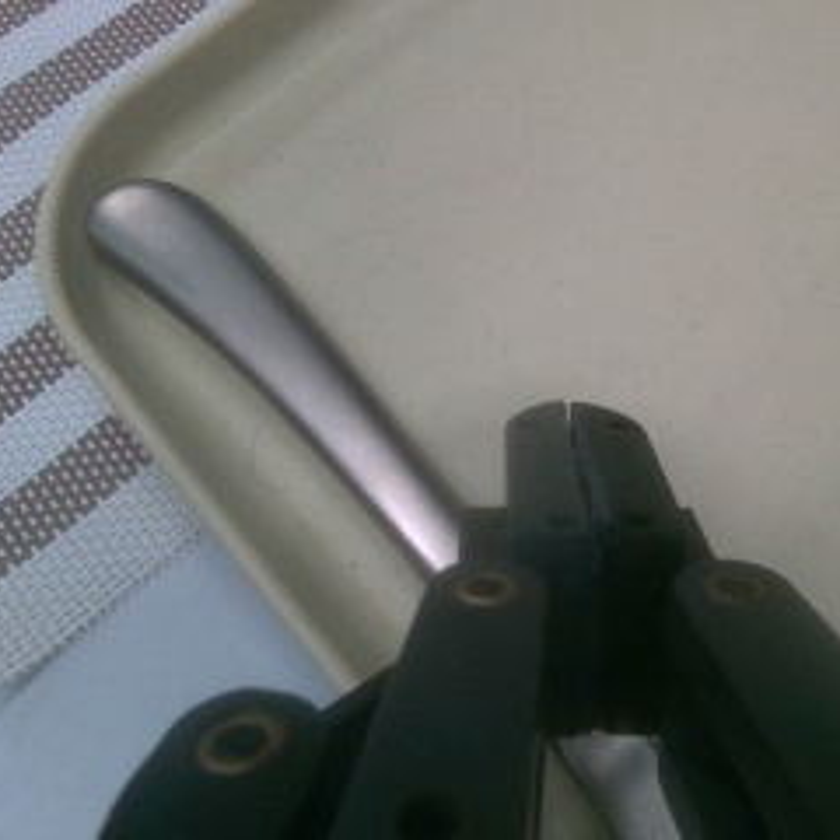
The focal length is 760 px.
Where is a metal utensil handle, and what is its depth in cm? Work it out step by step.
Pixel: (162, 236)
Edge pixels: (264, 393), (323, 333)
Apparent span = √((323 − 264)² + (393 − 333)²) = 84 px
Real span ≈ 1.4 cm
Distance = focal length × real span ÷ apparent span = 760 × 1.4 ÷ 84 = 12.7 cm
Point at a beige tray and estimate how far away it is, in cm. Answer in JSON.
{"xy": [831, 232], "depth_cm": 12.7}
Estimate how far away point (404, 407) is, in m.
0.123
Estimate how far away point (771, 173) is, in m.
0.130
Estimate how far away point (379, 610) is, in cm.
11.6
